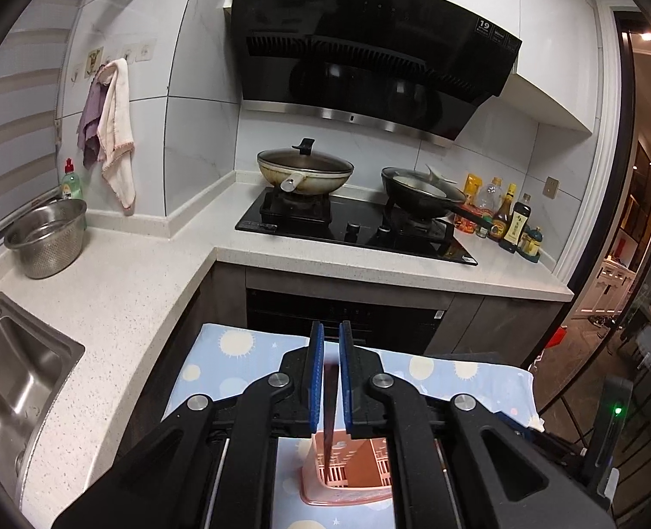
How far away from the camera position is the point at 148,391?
31.3 cm

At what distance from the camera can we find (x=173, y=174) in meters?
0.57

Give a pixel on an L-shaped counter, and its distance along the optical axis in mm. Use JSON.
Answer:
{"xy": [128, 290], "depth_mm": 410}

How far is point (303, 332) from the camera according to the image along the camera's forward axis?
77.3cm

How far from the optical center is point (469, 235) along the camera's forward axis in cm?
102.2

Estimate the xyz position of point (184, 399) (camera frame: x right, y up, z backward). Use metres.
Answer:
(-0.216, -0.206, -0.324)

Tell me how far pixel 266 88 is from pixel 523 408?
48.72 inches

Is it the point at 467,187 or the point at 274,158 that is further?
the point at 467,187

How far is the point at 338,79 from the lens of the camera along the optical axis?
0.78m

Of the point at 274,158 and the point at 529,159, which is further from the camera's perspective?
the point at 529,159

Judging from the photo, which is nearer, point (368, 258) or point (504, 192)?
point (368, 258)

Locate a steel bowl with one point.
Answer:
(47, 239)

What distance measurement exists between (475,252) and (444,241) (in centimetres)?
14.4

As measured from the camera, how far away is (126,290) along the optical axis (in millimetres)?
408

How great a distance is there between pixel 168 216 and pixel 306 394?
66.4cm

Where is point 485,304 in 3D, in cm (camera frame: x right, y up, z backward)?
(51.6, -13.2, -73.5)

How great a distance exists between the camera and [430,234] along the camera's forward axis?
86.5 cm

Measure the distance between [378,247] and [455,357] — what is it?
375 mm

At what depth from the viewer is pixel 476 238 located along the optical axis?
1.02 metres

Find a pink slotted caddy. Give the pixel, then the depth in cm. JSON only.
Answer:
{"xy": [352, 475], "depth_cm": 24.7}

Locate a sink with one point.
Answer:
(16, 381)

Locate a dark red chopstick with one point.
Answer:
(329,411)
